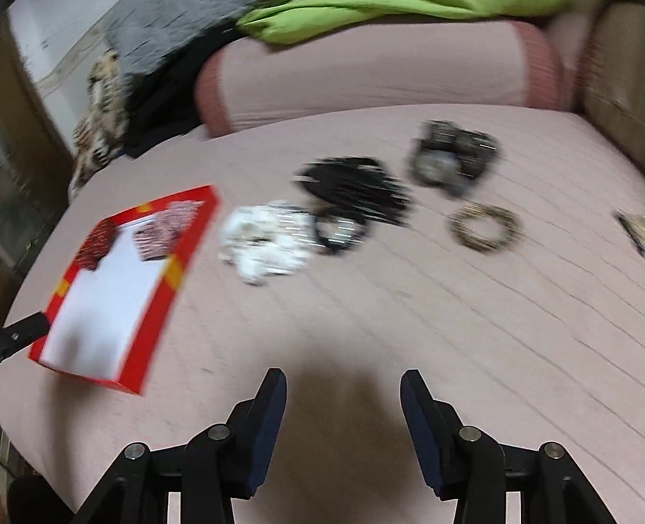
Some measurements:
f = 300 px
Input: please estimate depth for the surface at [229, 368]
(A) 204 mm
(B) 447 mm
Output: A
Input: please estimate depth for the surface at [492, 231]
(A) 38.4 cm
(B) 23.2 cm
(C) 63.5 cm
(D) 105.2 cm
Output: B
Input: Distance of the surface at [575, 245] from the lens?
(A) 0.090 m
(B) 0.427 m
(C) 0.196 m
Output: C
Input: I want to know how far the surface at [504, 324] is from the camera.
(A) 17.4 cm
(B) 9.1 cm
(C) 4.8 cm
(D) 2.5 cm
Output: A
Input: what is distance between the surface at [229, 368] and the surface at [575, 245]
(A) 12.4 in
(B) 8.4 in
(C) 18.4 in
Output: A
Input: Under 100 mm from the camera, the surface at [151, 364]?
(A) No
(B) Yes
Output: A
